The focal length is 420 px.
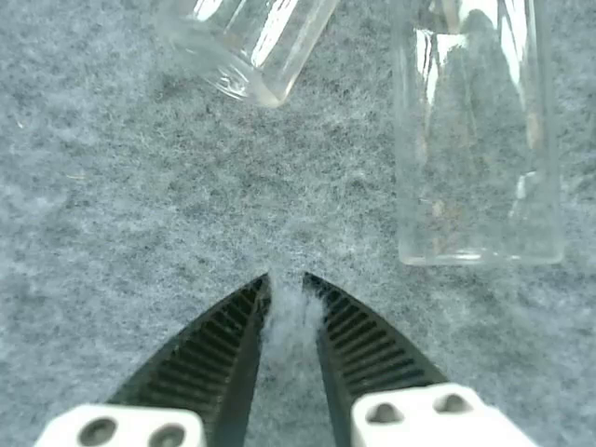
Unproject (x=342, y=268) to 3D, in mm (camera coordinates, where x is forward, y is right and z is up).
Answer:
(135, 14, -15)

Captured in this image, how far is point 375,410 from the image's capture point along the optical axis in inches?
2.99

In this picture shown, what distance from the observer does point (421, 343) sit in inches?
5.24

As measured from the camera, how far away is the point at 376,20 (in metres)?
0.139

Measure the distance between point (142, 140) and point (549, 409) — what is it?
0.155 metres

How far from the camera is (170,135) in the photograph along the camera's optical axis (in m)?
0.137

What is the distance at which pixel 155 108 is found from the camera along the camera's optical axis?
0.451 feet

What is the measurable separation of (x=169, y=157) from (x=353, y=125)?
61mm

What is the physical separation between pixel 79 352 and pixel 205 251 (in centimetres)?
5.0

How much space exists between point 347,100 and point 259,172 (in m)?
0.037

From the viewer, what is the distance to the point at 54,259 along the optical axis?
0.135 m

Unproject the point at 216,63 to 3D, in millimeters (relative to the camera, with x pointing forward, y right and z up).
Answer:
(138, -27, 52)

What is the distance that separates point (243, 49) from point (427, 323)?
4.20 inches

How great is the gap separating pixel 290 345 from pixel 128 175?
0.246ft

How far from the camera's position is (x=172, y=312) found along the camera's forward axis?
134mm

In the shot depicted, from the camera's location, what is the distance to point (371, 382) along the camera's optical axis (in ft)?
0.286

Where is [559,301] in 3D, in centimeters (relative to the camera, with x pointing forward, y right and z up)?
(13.4, 8.3, -2.5)

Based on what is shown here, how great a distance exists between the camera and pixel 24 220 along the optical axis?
135mm
